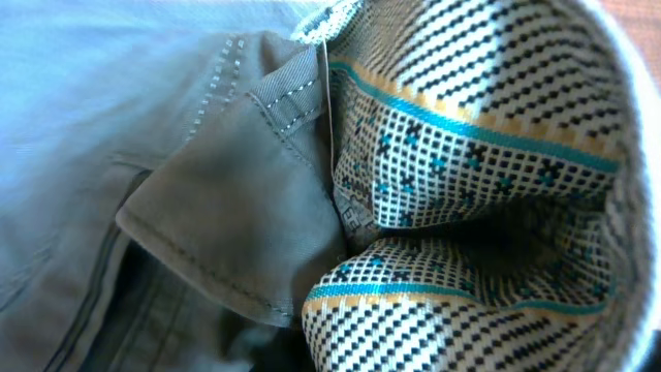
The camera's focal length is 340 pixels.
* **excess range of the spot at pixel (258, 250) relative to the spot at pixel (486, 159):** 4.3cm.
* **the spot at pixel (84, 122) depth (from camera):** 16.3cm.
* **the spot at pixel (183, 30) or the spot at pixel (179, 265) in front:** The spot at pixel (179, 265).
